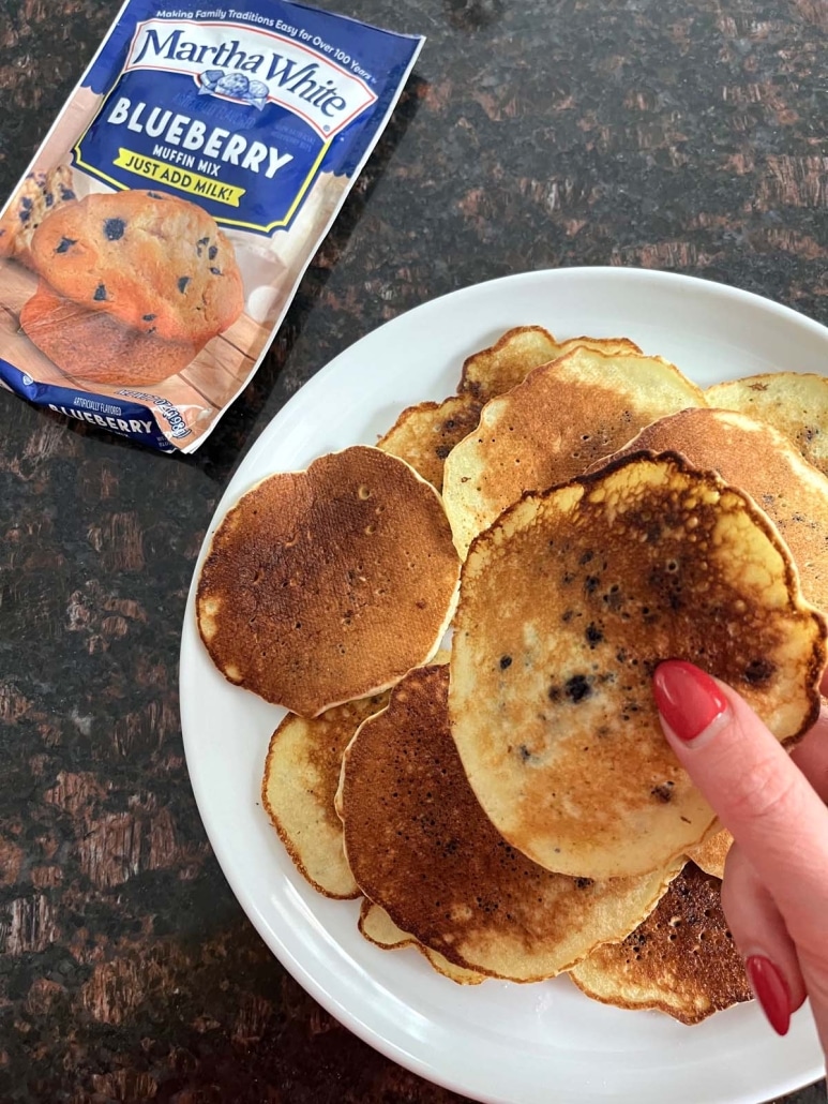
Q: Need the closer of the pancake located at column 463, row 851 and point column 110, row 199 to the camera. Reply in plain English.
A: The nearer to the camera, of the pancake located at column 463, row 851 and point column 110, row 199, is the pancake located at column 463, row 851.
Q: Give me the range from the camera to point column 337, row 495. Reply in plain English.
A: The depth at point column 337, row 495 is 36.4 cm.
Q: distance camera point column 479, row 220
Reply in plain English.
A: Along the camera's viewing axis, point column 479, row 220 is 41.4 cm out.
Q: What's the camera depth reading for point column 195, row 25? Reply in plain English.
A: The distance between the lens and point column 195, row 25 is 41.3 cm.
Q: What is the direct line distance between the pancake located at column 463, row 851 and point column 110, row 199? Reply in plain English.
A: In the real scene, the pancake located at column 463, row 851 and point column 110, row 199 are separated by 27.5 cm, point to point.
Q: How much distance lies between point column 479, row 220 and point column 337, row 495, point to point? Reply in plain English.
A: Point column 337, row 495 lies at a distance from point column 479, row 220 of about 13.4 cm.
